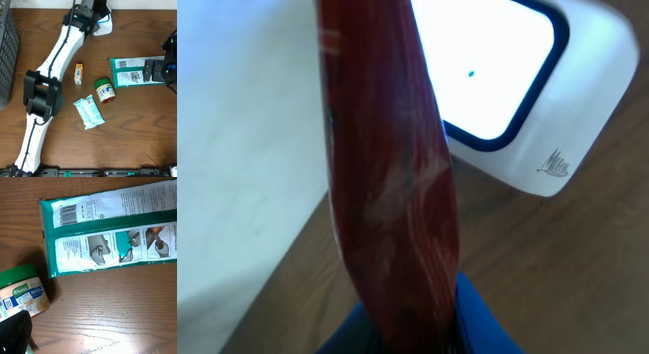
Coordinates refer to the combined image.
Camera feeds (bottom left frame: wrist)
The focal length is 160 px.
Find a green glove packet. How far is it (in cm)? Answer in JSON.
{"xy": [134, 226], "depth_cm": 25.9}
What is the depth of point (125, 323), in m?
0.285
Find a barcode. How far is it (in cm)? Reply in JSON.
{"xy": [67, 212], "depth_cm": 27.7}
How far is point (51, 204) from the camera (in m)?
0.287
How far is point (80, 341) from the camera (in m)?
0.297
